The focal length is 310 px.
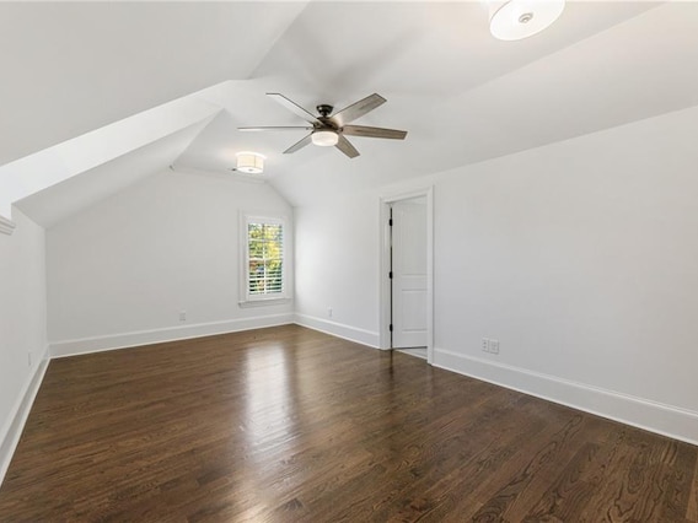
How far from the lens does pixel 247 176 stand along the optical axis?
18.3 ft

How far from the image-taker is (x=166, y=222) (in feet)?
16.1

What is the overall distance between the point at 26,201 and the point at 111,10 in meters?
2.37

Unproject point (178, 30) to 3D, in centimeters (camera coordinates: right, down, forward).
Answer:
(-71, -97, 131)

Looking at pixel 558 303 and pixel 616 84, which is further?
pixel 558 303

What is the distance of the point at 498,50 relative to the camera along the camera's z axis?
2032 millimetres

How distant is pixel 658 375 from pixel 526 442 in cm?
114

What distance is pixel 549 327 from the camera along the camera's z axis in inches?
112

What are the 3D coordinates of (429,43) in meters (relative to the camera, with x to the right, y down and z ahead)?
(0.51, -1.37, 1.96)

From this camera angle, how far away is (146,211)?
15.5 ft

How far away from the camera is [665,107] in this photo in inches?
86.5

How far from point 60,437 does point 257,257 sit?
3.90 metres

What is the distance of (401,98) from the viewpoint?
269 cm

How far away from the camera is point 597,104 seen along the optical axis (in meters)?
2.34

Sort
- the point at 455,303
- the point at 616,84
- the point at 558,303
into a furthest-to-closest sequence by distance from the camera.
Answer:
the point at 455,303
the point at 558,303
the point at 616,84

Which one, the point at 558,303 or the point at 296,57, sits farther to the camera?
the point at 558,303

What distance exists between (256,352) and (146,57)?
143 inches

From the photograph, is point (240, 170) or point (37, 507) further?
point (240, 170)

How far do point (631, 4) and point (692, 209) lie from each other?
4.68 ft

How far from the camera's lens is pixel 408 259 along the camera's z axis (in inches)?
180

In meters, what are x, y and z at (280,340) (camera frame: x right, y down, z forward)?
(-1.07, 1.25, 4.94)

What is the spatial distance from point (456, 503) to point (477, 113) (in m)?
2.89

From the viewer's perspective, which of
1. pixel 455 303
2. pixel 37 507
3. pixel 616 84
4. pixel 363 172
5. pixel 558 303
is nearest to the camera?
pixel 37 507
